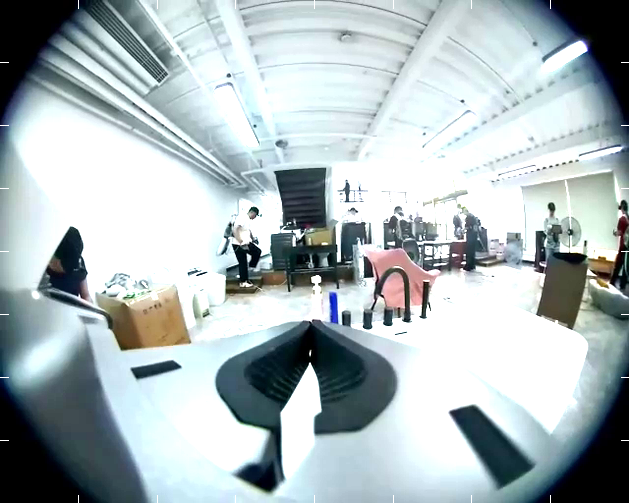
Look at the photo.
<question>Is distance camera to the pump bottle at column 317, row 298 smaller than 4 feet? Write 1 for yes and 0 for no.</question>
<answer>1</answer>
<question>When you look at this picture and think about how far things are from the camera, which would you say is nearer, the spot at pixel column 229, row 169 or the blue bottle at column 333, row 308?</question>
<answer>blue bottle at column 333, row 308</answer>
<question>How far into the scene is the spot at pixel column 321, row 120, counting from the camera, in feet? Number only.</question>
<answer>6.7</answer>
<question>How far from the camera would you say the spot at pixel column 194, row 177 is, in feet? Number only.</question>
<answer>7.7</answer>
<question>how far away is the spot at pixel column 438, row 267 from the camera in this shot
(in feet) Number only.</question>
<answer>10.8</answer>
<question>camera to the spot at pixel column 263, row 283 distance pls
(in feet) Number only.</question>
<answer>10.6</answer>
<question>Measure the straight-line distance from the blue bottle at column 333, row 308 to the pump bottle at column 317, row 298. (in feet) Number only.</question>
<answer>0.3</answer>
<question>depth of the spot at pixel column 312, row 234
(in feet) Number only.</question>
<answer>10.5</answer>
